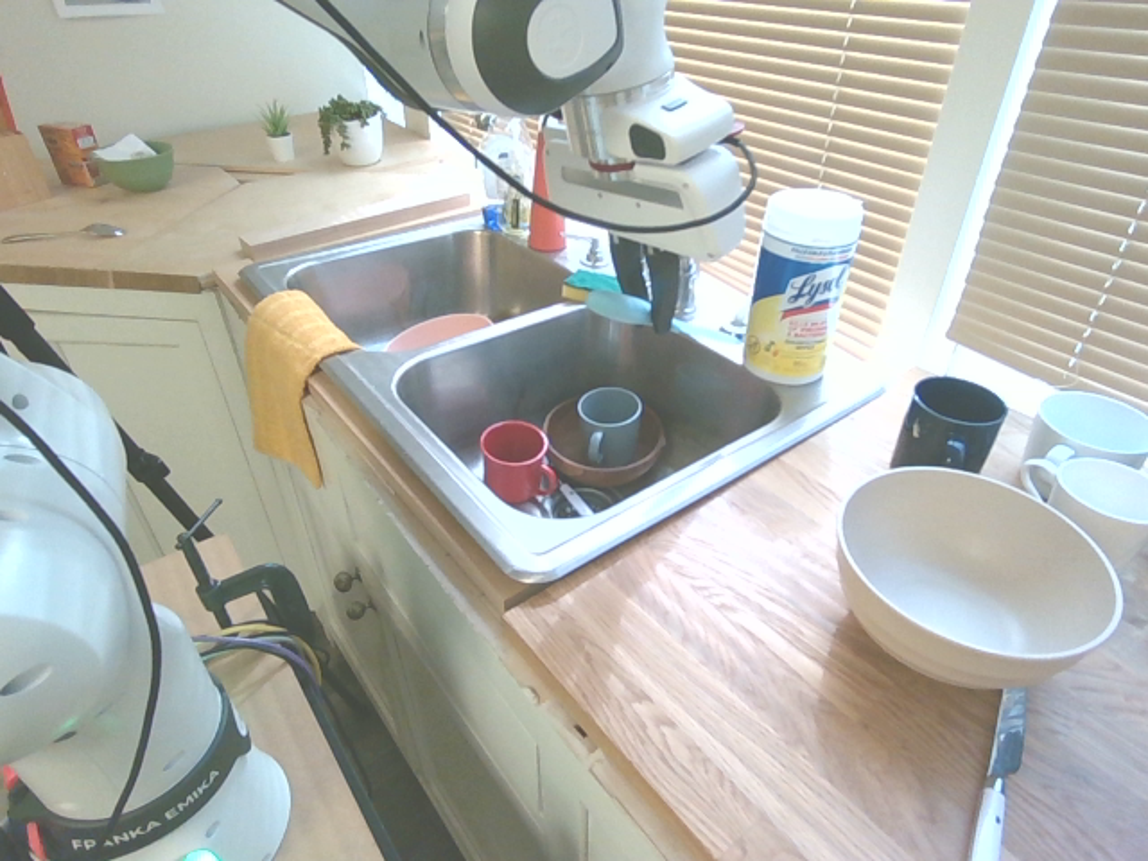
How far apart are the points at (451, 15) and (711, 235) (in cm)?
22.2
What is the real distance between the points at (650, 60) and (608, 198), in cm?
11.7
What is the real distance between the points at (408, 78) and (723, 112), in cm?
21.6
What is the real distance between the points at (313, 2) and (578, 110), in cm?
18.3
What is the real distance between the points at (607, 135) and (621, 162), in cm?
3.1
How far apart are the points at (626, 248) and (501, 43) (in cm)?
23.6
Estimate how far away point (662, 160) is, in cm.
49.1
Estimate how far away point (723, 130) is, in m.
0.493
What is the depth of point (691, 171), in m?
0.489
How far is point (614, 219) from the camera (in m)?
0.591
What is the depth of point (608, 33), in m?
0.431
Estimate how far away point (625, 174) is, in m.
0.554
